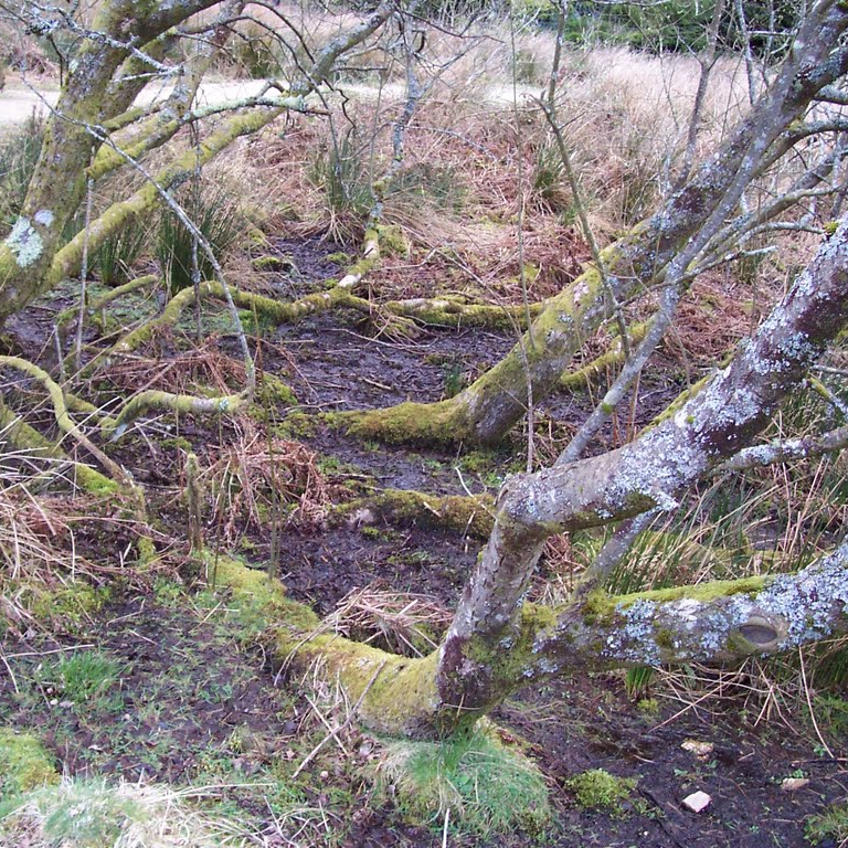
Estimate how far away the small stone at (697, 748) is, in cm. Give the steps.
Opposite edges: (680, 746), (712, 751)
Real size ≈ 9.3 cm
Apparent size = √((712 - 680)² + (751 - 746)²) = 32 px
Focal length ≈ 950 px
Distance = focal length × real size / apparent size = 950 × 9.3 / 32 = 276.1 cm
